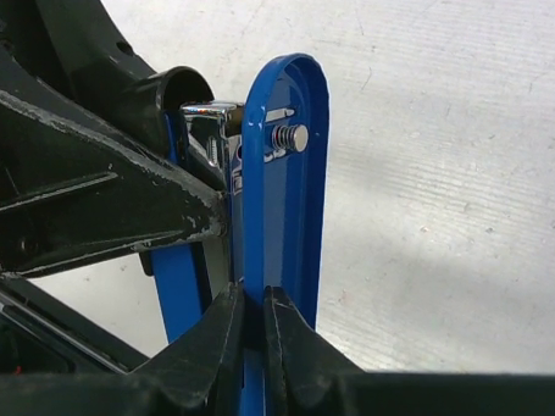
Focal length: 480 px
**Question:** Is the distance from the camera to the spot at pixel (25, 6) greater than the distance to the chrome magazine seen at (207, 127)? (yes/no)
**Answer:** Yes.

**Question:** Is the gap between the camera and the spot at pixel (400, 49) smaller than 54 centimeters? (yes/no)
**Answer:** Yes.

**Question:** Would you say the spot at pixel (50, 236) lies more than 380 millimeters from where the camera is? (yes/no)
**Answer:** No.

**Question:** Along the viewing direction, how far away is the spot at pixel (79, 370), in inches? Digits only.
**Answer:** 18.6

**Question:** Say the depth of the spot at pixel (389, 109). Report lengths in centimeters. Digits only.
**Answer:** 36.9

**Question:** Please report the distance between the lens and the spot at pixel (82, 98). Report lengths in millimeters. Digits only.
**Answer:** 178

